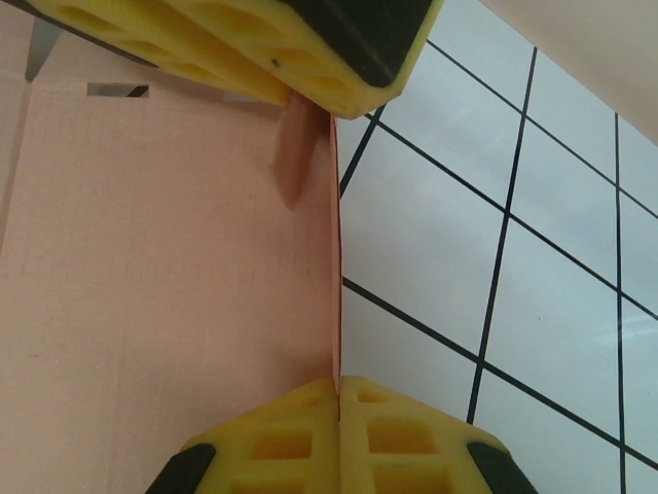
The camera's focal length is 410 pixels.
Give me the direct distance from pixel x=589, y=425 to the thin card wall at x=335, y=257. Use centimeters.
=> 17.7 cm.
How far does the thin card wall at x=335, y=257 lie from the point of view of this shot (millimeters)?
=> 143 mm.
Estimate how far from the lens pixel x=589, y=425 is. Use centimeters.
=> 21.3 cm.
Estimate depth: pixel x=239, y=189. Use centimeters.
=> 14.4 cm.
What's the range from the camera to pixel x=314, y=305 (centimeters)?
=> 13.8 cm.
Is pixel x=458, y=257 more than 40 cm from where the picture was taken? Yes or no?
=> No.
